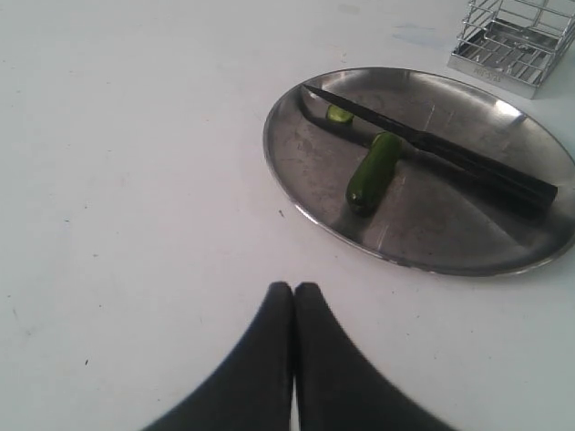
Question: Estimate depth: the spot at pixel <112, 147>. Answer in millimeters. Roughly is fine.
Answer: The depth is 354 millimeters.

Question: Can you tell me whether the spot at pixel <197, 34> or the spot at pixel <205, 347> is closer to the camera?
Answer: It looks like the spot at pixel <205, 347> is nearer.

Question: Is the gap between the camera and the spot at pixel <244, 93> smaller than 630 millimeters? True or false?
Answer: True

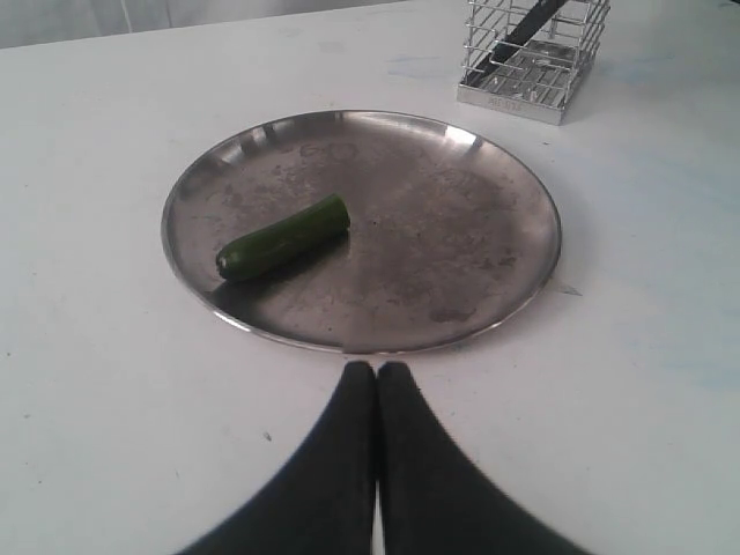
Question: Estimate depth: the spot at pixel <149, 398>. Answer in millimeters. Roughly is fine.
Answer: The depth is 275 millimeters.

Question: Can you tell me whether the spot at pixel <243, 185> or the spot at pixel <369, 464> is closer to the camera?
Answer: It looks like the spot at pixel <369, 464> is nearer.

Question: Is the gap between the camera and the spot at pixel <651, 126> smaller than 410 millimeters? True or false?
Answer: False

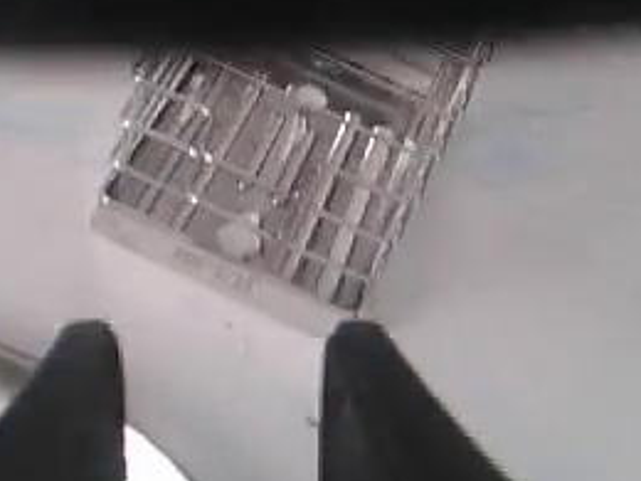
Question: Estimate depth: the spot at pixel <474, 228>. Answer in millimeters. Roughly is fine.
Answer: The depth is 519 millimeters.

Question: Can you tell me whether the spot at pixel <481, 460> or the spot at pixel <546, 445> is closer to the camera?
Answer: It looks like the spot at pixel <481, 460> is nearer.

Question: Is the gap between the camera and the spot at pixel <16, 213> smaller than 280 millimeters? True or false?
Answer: False

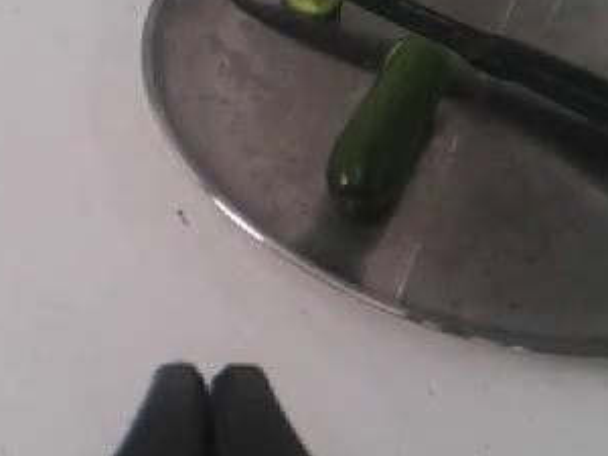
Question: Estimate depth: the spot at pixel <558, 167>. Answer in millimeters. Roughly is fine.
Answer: The depth is 367 millimeters.

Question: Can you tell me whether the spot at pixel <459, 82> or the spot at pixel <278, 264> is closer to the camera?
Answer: It looks like the spot at pixel <278, 264> is nearer.

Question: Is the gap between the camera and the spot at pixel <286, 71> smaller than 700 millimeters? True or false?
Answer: True

